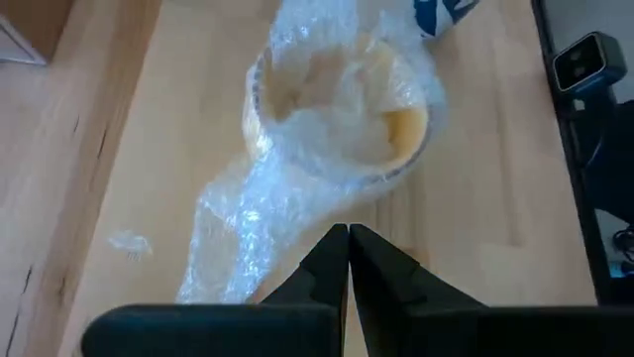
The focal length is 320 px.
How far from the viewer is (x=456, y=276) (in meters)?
0.248

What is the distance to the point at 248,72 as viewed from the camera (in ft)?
0.836

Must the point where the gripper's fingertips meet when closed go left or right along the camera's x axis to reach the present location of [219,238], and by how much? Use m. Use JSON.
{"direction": "left", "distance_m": 0.078}

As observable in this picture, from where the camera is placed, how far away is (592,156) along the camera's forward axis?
1.044 feet

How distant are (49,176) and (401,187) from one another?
24.8 centimetres

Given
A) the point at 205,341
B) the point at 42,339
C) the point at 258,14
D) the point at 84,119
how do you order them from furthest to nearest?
1. the point at 258,14
2. the point at 84,119
3. the point at 42,339
4. the point at 205,341

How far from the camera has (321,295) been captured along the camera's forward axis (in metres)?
0.061

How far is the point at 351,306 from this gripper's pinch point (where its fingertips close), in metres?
0.133

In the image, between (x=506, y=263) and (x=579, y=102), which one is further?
(x=579, y=102)

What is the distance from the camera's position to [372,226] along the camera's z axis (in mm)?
245

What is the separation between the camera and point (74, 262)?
0.192 meters

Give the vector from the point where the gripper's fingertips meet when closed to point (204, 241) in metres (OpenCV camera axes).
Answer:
(-0.087, 0.020, 0.103)

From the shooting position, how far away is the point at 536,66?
34.8 cm

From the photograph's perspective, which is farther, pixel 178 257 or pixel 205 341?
pixel 178 257

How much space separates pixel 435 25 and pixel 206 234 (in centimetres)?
28.1

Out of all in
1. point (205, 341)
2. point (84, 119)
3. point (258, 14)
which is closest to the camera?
point (205, 341)

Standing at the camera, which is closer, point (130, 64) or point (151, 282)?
point (151, 282)

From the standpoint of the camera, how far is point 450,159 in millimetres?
281

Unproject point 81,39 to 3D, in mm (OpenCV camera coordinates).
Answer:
(-178, -107, 237)

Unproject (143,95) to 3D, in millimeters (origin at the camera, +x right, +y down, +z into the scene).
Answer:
(-130, -64, 235)

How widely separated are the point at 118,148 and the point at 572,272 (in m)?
0.375

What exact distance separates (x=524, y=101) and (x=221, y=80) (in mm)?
297

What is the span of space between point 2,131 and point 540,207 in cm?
41.8

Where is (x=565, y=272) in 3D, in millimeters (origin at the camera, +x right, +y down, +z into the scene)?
(211, 77, 273)

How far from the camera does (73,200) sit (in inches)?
7.98

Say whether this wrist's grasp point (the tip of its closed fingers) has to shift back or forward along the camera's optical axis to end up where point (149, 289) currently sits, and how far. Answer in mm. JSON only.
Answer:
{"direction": "forward", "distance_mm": 88}

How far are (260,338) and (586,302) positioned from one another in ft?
1.114
